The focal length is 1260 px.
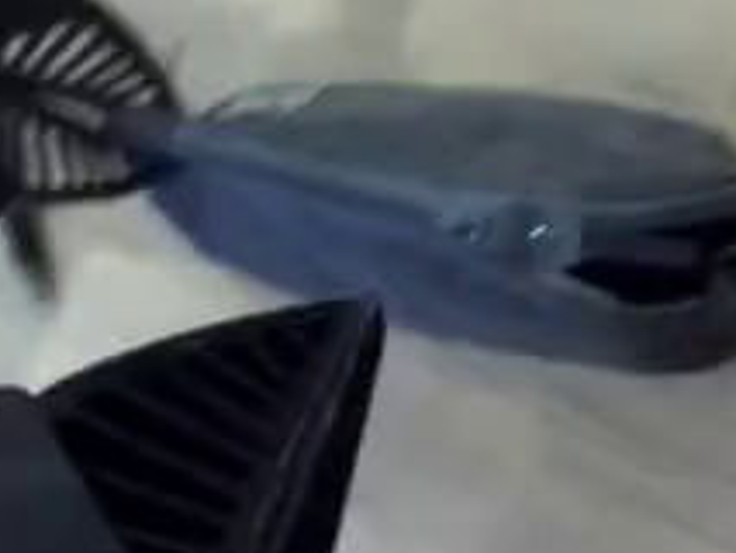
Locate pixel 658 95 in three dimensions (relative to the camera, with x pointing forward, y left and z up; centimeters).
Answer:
(43.3, -10.1, 6.4)

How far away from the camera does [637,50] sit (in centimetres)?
44.0

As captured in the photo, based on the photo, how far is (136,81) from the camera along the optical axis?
0.442 metres

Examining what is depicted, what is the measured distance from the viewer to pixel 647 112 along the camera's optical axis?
396 mm

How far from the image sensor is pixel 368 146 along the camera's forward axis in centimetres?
38.7

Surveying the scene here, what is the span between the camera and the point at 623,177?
0.357 meters

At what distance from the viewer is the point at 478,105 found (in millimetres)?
402

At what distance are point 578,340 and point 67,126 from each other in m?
0.179

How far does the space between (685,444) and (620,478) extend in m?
0.026

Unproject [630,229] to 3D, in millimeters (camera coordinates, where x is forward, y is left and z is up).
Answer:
(348, -73, 13)

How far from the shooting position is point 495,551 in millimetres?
438

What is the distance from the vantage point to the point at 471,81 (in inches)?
18.72

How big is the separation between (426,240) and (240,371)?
8.04 inches

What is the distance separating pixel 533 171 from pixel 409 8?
0.156 m

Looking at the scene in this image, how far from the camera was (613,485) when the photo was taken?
1.373ft

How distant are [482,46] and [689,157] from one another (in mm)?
128

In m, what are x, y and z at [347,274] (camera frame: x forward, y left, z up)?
(0.429, 0.006, 0.001)
